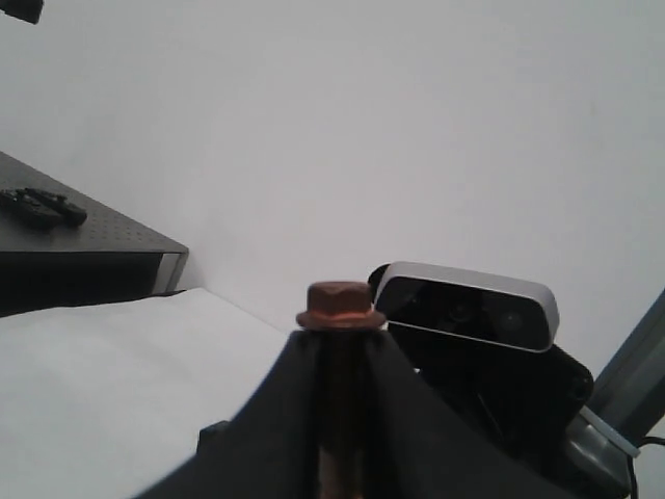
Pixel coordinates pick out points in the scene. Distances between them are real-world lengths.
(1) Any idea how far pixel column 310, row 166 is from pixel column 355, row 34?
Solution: approx. 21 cm
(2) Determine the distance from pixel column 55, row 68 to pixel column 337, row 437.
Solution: approx. 112 cm
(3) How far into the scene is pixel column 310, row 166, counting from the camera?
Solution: approx. 82 cm
